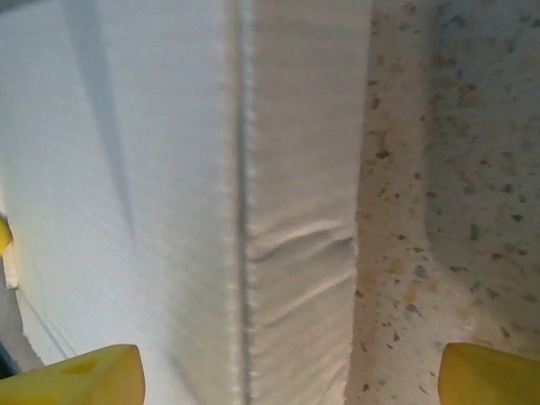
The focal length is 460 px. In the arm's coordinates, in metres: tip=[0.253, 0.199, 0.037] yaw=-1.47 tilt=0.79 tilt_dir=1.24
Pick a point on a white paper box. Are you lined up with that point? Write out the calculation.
White paper box: at (172, 100)
Going straight down, the gripper lands at: (290, 367)
Error right in the image ≈ -0.017 m
Error up in the image ≈ 0.054 m
Image right, in the arm's axes = (cos(yaw), sin(yaw)) = (cos(-1.47), sin(-1.47)) = (0.101, -0.995)
Image up, in the arm's axes = (-sin(yaw), cos(yaw)) = (0.995, 0.101)
Move = error right * image right + error up * image up = -0.017 * (0.101, -0.995) + 0.054 * (0.995, 0.101) = (0.052, 0.022) m
New position = tip + move = (0.253, 0.199) + (0.052, 0.022) = (0.305, 0.221) m
Distance to move = sqrt(0.052^2 + 0.022^2) = 0.056 m
Lined up (within 0.02 m)? 0.056 >= 0.02, so no
